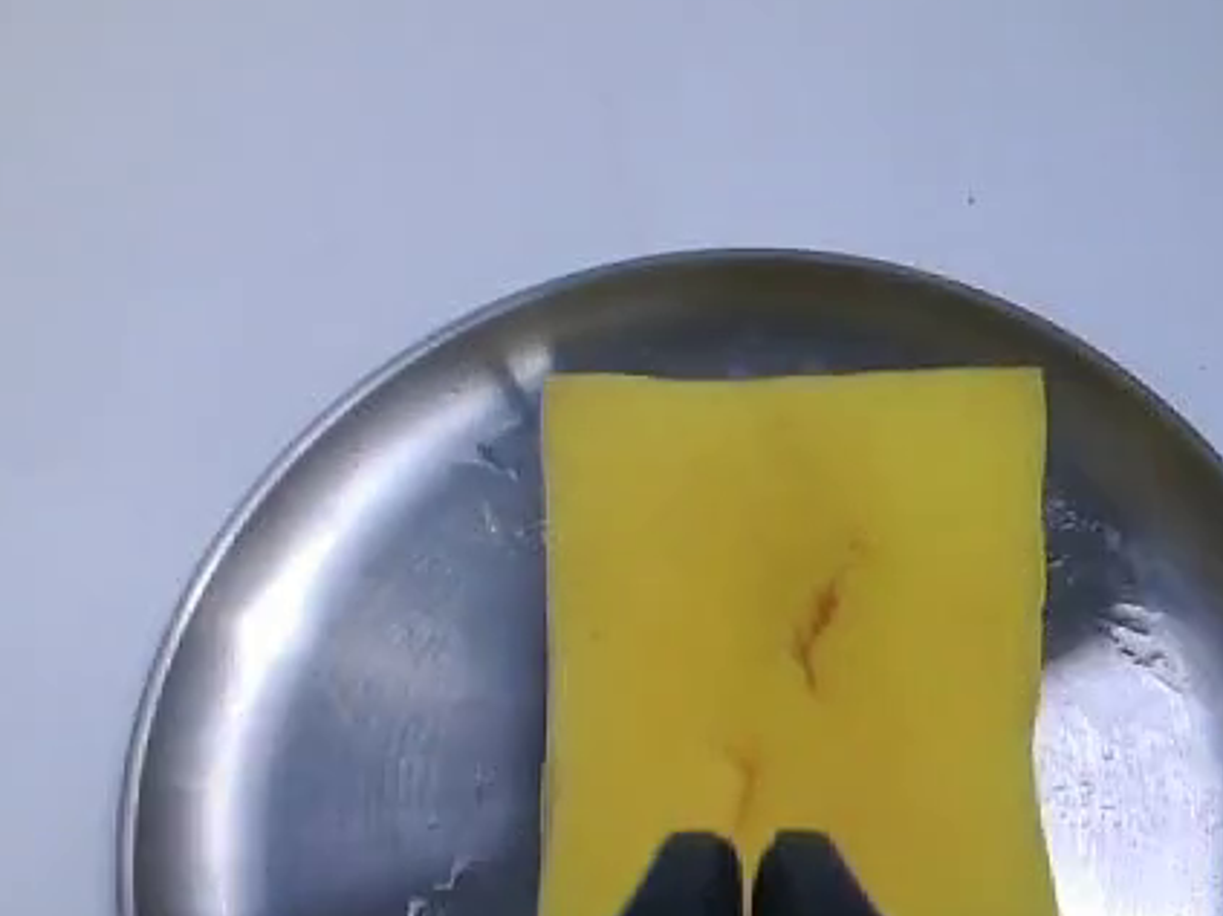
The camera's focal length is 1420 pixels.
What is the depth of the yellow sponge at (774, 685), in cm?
25.7
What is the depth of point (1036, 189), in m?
0.36
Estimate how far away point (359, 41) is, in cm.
39.3
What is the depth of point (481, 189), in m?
0.38
